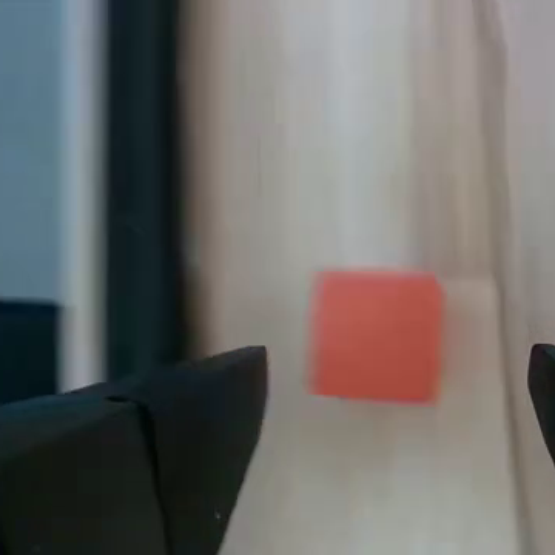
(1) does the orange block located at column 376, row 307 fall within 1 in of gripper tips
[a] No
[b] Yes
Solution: b
